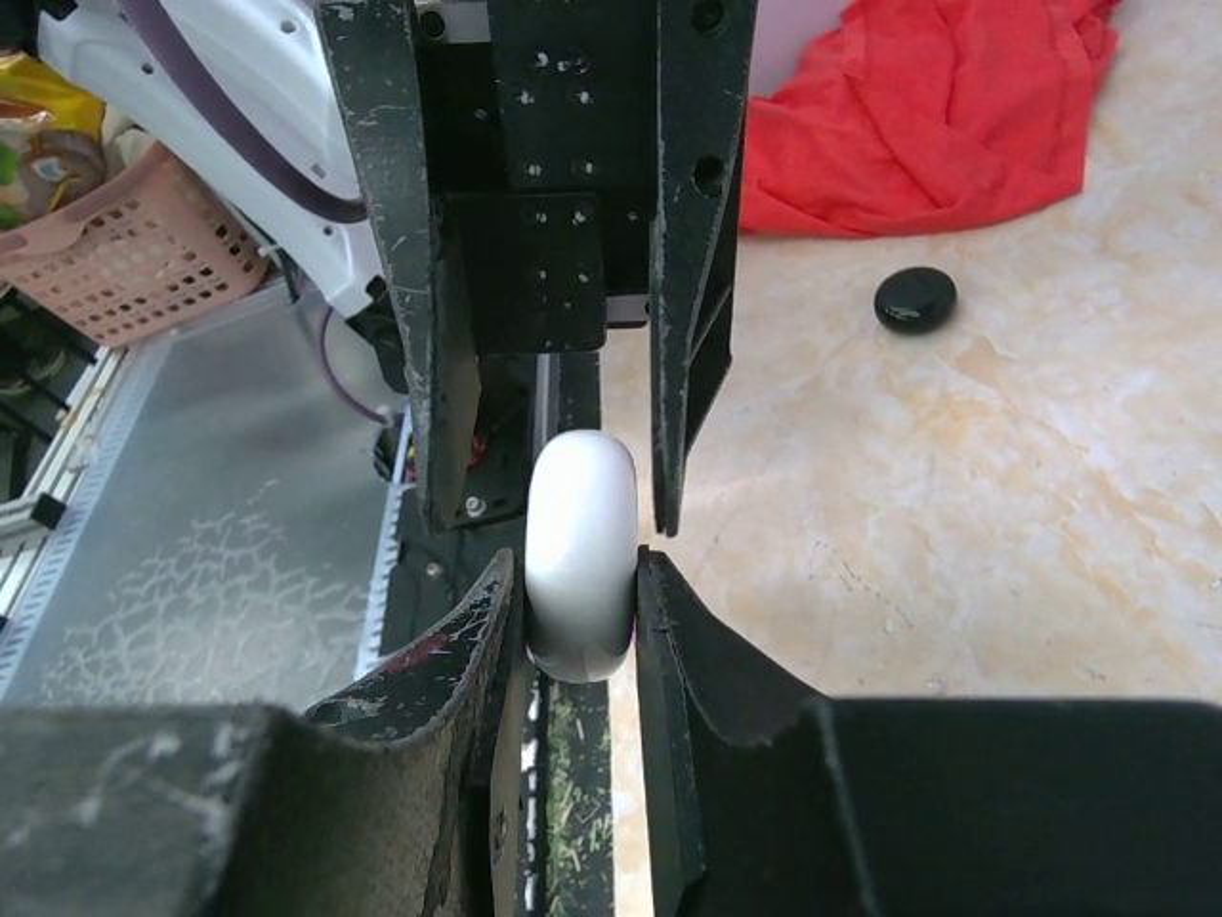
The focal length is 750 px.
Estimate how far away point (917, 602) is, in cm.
37.5
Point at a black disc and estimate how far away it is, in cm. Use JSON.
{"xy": [913, 300], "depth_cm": 46.4}
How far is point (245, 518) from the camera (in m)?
0.606
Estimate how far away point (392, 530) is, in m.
0.536
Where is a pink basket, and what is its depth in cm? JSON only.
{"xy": [142, 256], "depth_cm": 77.7}
